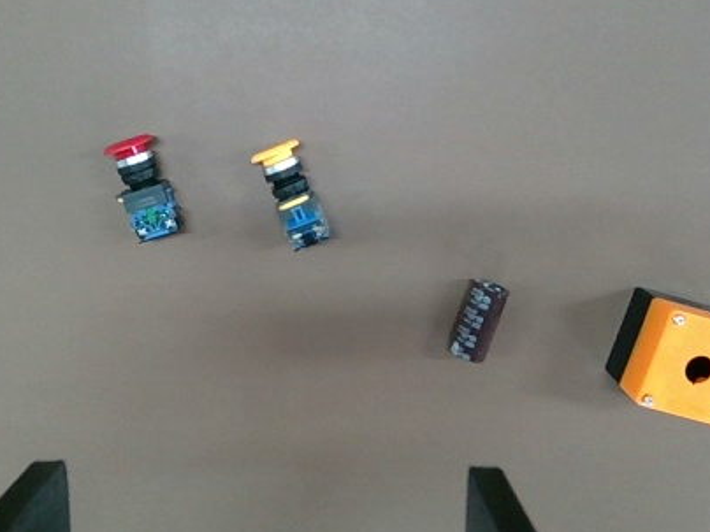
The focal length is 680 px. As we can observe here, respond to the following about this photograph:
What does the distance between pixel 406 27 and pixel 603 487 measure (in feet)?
1.391

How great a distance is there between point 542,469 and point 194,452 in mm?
302

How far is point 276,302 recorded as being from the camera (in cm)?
55.9

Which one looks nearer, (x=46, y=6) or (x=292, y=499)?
(x=46, y=6)

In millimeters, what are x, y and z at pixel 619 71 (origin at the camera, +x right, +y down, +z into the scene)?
(200, -148, 519)

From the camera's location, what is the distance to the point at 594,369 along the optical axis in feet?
1.904

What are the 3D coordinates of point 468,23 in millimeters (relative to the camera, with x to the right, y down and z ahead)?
(85, -182, 507)

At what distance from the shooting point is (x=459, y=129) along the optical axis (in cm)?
52.7

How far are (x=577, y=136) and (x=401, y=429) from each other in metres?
0.281

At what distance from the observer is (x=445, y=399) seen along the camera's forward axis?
584 mm

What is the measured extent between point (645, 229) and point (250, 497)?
1.321 ft

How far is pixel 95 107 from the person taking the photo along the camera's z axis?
1.693 ft

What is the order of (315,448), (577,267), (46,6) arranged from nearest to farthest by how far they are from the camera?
(46,6) → (577,267) → (315,448)

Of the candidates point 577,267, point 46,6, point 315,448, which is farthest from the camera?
point 315,448

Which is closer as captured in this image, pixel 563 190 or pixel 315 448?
pixel 563 190

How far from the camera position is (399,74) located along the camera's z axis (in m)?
0.516

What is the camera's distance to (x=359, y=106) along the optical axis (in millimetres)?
521

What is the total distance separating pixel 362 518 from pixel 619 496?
22.5cm

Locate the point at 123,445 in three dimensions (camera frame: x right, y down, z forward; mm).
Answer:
(-201, 156, 588)

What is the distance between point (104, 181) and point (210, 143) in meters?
0.091

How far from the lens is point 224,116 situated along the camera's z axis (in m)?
0.520

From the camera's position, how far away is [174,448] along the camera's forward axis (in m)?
0.590

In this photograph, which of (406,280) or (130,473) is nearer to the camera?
(406,280)
